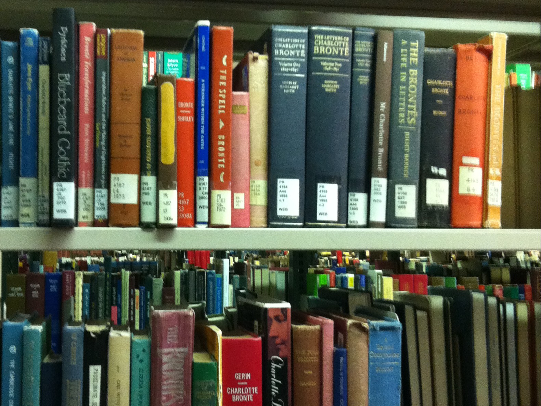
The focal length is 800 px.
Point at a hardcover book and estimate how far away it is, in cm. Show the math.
Pixel: (327, 125)
Edges: (325, 224), (329, 28)
Size in the image = sqrt((329 - 325)^2 + (224 - 28)^2) = 196 px
True size ≈ 22.8 cm
Distance = focal length * true size / size in the image = 800 * 22.8 / 196 = 93.1 cm
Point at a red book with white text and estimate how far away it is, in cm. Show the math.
Pixel: (86, 124)
Edges: (85, 225), (86, 22)
Size in the image = sqrt((86 - 85)^2 + (225 - 22)^2) = 203 px
True size ≈ 22.0 cm
Distance = focal length * true size / size in the image = 800 * 22.0 / 203 = 86.7 cm
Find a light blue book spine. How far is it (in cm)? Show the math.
Pixel: (28, 127)
Edges: (27, 226), (28, 28)
Size in the image = sqrt((28 - 27)^2 + (226 - 28)^2) = 198 px
True size ≈ 21.4 cm
Distance = focal length * true size / size in the image = 800 * 21.4 / 198 = 86.5 cm
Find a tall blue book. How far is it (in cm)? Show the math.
Pixel: (202, 115)
Edges: (200, 21), (202, 226)
Size in the image = sqrt((202 - 200)^2 + (226 - 21)^2) = 205 px
True size ≈ 22.9 cm
Distance = focal length * true size / size in the image = 800 * 22.9 / 205 = 89.4 cm
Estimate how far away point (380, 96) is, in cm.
94.4
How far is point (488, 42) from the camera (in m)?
0.972
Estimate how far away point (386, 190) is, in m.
0.939
